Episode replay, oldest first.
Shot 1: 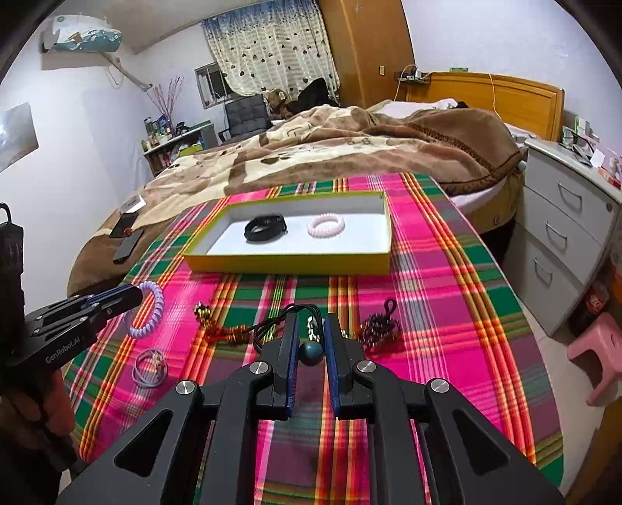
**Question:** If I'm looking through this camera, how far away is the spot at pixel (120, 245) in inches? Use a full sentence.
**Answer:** The spot at pixel (120, 245) has a depth from the camera of 24.2 inches.

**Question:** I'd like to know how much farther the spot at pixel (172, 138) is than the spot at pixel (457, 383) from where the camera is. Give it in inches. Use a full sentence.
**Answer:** The additional distance from the camera to the spot at pixel (172, 138), beyond the spot at pixel (457, 383), is 75.1 inches.

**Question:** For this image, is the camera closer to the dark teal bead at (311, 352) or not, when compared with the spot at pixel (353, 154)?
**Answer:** yep

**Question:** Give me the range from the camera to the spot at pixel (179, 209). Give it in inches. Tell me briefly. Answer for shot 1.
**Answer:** The spot at pixel (179, 209) sits 28.6 inches from the camera.

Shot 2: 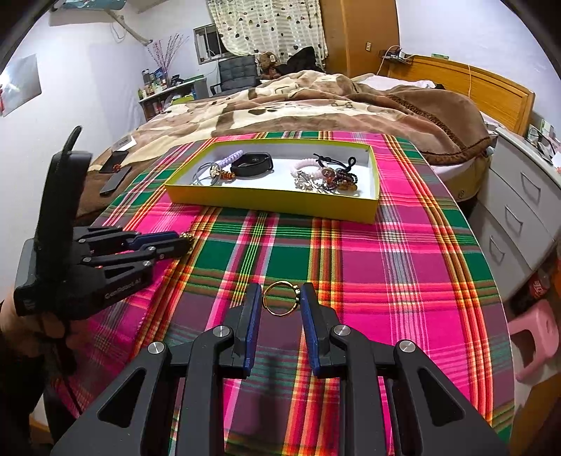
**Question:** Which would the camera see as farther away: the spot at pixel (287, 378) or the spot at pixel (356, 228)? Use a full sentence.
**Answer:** Of the spot at pixel (287, 378) and the spot at pixel (356, 228), the more distant from the viewpoint is the spot at pixel (356, 228).

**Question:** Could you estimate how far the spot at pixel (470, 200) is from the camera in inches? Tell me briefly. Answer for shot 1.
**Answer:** The spot at pixel (470, 200) sits 22.0 inches from the camera.

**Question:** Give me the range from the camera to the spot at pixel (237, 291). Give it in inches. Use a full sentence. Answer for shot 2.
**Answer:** The range from the camera to the spot at pixel (237, 291) is 7.1 inches.

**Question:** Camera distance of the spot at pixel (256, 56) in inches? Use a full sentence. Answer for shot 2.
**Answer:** From where the picture was taken, the spot at pixel (256, 56) is about 72.5 inches away.

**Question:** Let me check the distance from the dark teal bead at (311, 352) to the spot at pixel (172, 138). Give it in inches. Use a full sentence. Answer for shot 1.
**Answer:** From the dark teal bead at (311, 352) to the spot at pixel (172, 138) it is 111.0 inches.

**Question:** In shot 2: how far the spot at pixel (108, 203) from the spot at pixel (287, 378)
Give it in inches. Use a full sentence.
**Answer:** The spot at pixel (108, 203) and the spot at pixel (287, 378) are 26.3 inches apart.

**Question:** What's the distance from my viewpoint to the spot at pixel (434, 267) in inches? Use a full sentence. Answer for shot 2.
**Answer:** The range from the camera to the spot at pixel (434, 267) is 6.7 inches.

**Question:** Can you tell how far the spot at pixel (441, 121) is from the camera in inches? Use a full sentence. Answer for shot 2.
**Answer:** The distance between the lens and the spot at pixel (441, 121) is 21.8 inches.

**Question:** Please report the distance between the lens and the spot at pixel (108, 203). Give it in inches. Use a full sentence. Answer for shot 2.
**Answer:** The spot at pixel (108, 203) appears at a camera distance of 19.5 inches.

